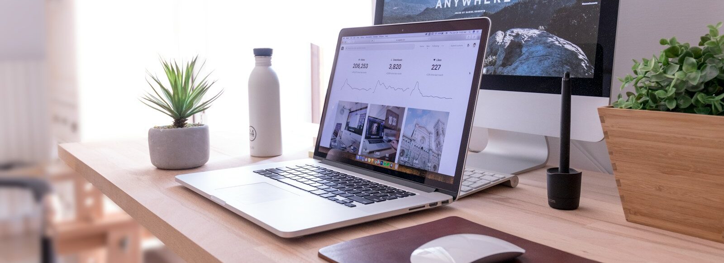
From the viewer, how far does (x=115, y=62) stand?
2.77 m

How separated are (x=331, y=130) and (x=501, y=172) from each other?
0.33 m

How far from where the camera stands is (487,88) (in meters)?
1.00

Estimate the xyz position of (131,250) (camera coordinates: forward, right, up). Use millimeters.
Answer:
(2650, -1209, -625)

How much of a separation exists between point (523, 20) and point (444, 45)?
0.22 meters

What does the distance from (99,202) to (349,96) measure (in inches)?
84.2

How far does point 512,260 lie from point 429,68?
403 millimetres

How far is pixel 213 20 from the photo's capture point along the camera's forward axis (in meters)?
2.89

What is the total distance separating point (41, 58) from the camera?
2592 mm

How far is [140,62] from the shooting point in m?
2.82

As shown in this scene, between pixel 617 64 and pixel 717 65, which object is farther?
pixel 617 64

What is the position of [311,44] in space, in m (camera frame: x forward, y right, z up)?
(2.80, -0.28, 0.48)

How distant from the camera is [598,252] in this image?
0.54 m

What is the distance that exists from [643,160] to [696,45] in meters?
0.43

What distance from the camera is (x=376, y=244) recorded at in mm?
548

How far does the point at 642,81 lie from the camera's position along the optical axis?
68 cm

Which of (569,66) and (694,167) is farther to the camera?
(569,66)

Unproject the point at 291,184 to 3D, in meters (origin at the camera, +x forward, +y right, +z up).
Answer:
(0.79, -0.11, -0.08)

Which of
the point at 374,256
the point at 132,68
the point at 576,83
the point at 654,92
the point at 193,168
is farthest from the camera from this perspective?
the point at 132,68

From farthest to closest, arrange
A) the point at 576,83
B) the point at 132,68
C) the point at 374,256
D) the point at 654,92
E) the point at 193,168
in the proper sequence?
1. the point at 132,68
2. the point at 193,168
3. the point at 576,83
4. the point at 654,92
5. the point at 374,256

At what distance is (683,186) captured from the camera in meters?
0.58

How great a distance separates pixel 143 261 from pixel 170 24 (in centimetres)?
134

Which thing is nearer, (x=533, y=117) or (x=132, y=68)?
(x=533, y=117)
